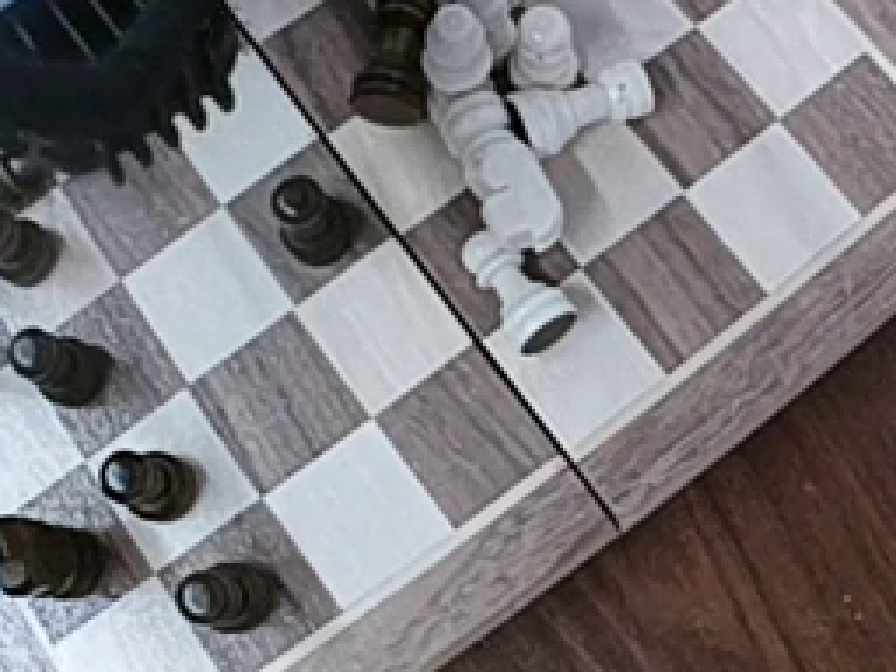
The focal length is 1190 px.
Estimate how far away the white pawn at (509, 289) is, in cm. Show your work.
Physical span: about 2.9 cm
Edges: (465, 245), (559, 339)
Span in the image = sqrt((559 - 465)^2 + (339 - 245)^2) = 133 px
Distance = focal length * physical span / span in the image = 1190 * 2.9 / 133 = 25.9 cm
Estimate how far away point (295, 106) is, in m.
0.28
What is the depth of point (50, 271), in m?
0.27
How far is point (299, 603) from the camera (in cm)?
24.4
